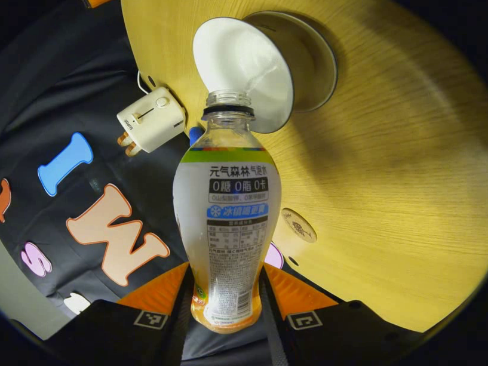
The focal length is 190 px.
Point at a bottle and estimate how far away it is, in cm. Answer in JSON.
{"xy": [226, 185], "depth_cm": 8.2}
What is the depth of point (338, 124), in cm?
12.9
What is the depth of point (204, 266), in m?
0.10
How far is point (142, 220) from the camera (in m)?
0.66
